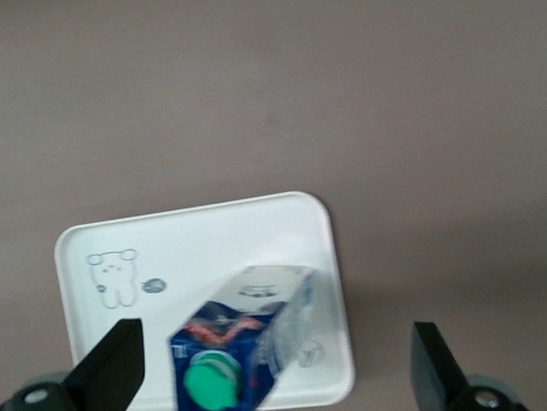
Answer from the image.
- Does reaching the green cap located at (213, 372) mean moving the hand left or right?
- Left
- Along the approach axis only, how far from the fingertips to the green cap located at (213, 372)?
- 0.105 meters
